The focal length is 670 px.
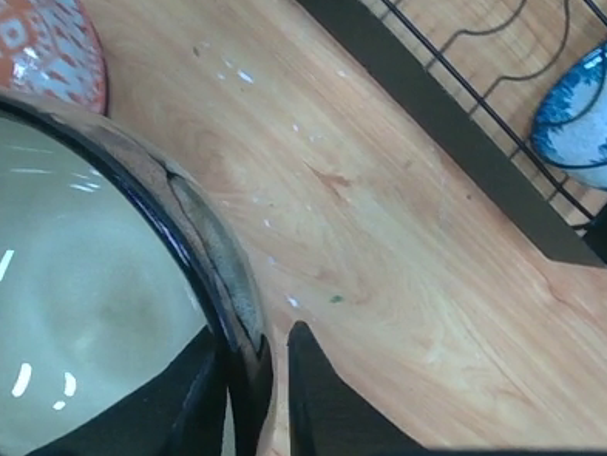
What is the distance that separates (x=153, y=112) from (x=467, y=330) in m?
0.22

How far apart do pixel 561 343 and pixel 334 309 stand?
0.15 m

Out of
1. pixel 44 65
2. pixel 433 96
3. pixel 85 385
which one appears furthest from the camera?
pixel 433 96

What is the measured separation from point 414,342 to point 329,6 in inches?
7.61

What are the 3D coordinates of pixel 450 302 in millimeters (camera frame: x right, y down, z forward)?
(87, 44, 396)

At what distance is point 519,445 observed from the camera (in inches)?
16.30

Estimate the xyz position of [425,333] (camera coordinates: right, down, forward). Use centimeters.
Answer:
(7.2, 6.2, 39.3)

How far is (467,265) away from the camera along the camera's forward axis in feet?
1.31

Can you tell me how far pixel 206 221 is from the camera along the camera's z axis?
139mm

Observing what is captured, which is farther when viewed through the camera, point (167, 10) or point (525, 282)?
point (525, 282)

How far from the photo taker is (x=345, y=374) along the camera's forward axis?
14.98 inches

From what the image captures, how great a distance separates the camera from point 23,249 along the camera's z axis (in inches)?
7.17

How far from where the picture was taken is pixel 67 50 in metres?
0.27

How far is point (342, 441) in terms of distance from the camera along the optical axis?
81mm

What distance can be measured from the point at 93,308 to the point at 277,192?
0.618 feet

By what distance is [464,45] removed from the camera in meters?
0.39

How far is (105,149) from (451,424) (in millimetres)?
333

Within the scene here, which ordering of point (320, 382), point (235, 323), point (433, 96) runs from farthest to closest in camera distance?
point (433, 96), point (235, 323), point (320, 382)

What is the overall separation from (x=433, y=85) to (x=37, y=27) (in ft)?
0.59

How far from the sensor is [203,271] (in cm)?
12.0

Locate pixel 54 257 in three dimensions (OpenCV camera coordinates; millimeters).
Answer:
(-70, 8, 184)

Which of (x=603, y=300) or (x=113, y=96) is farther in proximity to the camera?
(x=603, y=300)
